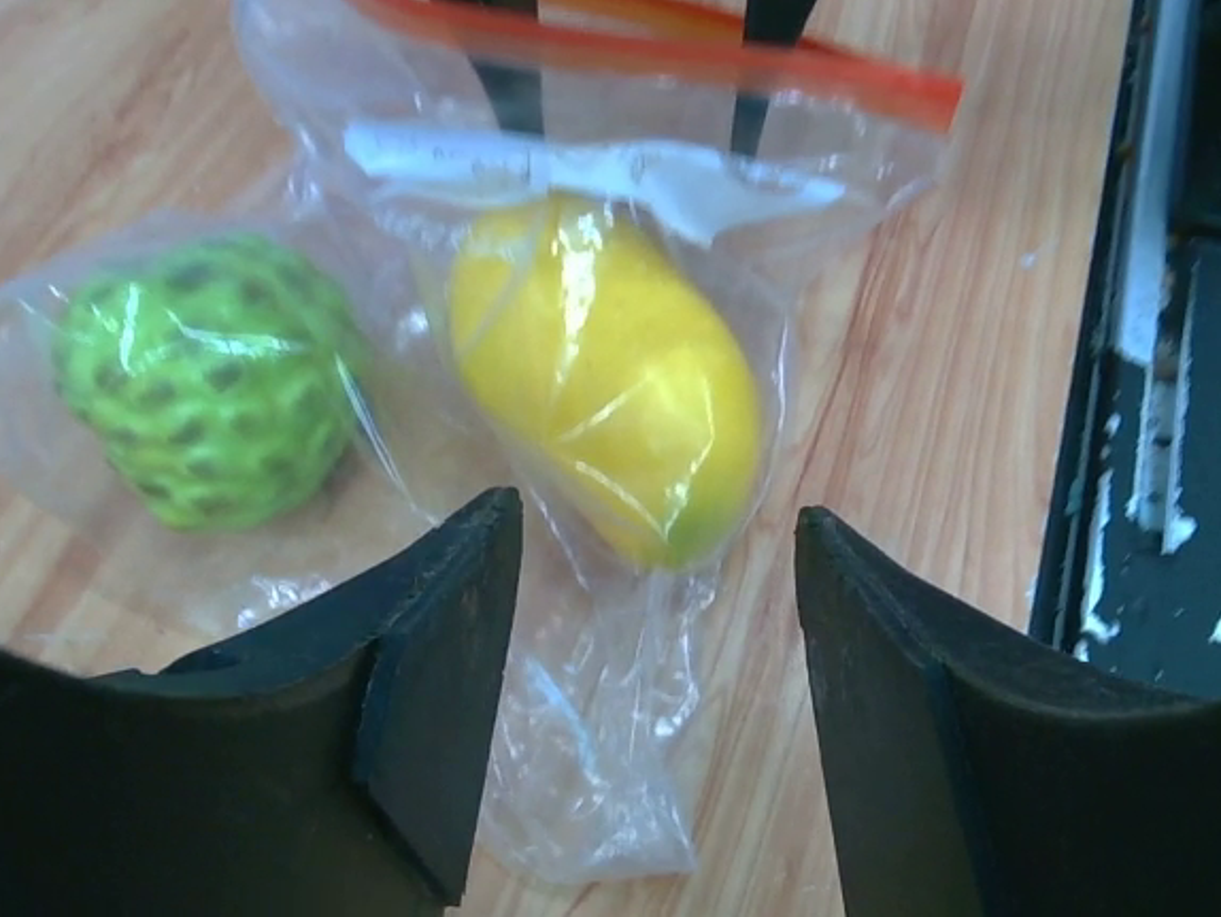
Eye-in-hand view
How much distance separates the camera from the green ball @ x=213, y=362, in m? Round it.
0.19 m
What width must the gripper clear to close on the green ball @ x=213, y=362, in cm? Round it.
7 cm
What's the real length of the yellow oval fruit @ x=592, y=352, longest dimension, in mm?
100 mm
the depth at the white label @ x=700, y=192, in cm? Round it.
20 cm
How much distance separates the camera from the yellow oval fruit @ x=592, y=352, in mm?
198 mm
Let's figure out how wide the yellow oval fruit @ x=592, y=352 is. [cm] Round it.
6 cm
